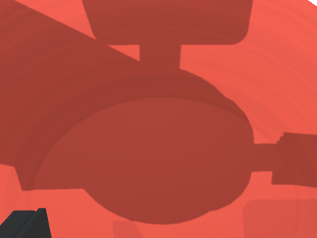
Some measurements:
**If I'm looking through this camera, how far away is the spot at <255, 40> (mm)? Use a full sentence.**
Seen from the camera, the spot at <255, 40> lies at a depth of 109 millimetres.

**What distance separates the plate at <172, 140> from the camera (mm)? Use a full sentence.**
The plate at <172, 140> lies at roughly 135 millimetres from the camera.

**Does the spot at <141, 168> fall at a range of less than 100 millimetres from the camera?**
No.

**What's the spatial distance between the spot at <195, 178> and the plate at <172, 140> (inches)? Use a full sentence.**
The real-world distance between the spot at <195, 178> and the plate at <172, 140> is approximately 0.9 inches.

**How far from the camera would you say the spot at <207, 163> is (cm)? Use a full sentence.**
The z-distance from the camera to the spot at <207, 163> is 13.7 centimetres.

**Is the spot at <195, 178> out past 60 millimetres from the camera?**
Yes.

